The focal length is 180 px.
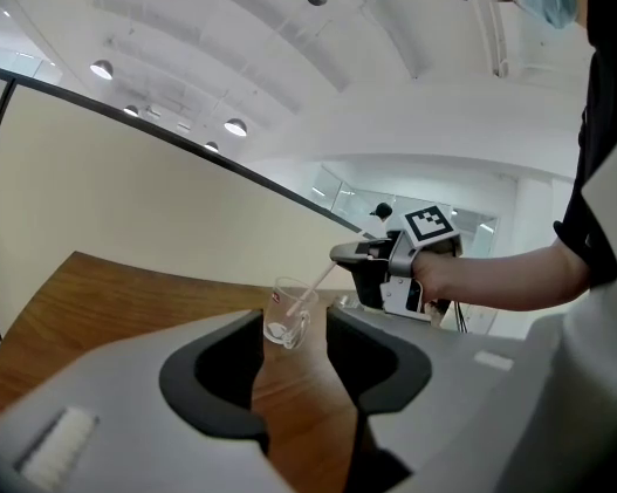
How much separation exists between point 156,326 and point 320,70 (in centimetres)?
410.2

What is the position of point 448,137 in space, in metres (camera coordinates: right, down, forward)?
(1.637, -1.194, 1.497)

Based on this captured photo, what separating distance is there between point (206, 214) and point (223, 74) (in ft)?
14.921

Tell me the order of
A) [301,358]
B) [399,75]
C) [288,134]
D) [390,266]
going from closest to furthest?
[390,266] < [301,358] < [399,75] < [288,134]

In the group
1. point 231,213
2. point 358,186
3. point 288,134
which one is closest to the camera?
point 231,213

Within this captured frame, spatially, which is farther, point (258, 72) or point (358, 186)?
point (358, 186)

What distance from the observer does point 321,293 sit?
646mm

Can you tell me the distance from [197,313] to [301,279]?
1.202 ft

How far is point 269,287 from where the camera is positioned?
0.507 metres

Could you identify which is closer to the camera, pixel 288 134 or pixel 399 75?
pixel 399 75

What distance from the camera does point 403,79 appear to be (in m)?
1.922

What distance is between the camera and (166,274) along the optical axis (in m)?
0.315

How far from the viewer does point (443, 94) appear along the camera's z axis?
149.2 cm

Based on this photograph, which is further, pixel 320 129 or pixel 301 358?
pixel 320 129

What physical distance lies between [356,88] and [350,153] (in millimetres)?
1567

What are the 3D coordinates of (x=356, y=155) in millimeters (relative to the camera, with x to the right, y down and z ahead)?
(776, -1432, 2524)

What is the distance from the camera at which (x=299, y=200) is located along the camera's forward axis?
18.90 inches

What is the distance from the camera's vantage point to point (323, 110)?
3.132 metres

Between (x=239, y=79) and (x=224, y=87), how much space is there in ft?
1.745

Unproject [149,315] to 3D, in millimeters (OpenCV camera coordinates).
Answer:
(-232, 110, 201)

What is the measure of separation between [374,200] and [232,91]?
452.1cm

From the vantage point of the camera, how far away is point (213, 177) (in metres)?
0.314

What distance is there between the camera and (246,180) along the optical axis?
36.1 centimetres
